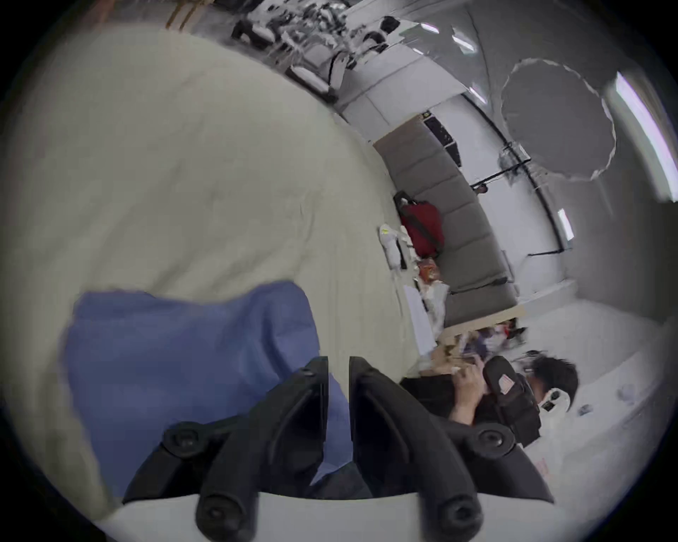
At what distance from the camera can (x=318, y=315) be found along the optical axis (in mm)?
261

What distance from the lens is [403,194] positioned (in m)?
0.830

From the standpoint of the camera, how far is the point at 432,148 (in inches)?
32.23

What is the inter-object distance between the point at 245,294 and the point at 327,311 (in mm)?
124

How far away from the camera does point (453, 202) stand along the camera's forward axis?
0.764 meters

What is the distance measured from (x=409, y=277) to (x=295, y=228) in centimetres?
45.1

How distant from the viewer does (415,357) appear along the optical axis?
1.560 ft

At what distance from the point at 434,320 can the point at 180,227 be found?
0.751 meters

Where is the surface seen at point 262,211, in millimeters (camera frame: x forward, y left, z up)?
(245, 101, 80)

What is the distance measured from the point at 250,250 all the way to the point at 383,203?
0.588 meters

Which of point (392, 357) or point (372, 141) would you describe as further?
point (372, 141)

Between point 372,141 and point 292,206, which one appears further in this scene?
point 372,141

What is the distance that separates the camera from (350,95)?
2.389 meters

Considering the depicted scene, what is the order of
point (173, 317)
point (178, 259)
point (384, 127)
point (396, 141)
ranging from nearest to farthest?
point (173, 317) < point (178, 259) < point (396, 141) < point (384, 127)

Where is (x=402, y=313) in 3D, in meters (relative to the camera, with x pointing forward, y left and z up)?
(0.489, -0.162, -0.107)

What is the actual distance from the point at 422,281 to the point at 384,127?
2440 mm

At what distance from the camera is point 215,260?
0.565 ft

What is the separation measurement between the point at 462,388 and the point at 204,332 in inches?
23.07

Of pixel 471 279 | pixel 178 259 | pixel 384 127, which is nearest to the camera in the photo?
pixel 178 259

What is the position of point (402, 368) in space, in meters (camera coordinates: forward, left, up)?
(0.403, -0.141, -0.218)

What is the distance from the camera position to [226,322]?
158 mm

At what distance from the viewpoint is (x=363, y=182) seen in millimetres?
609

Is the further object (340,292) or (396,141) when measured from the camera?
(396,141)
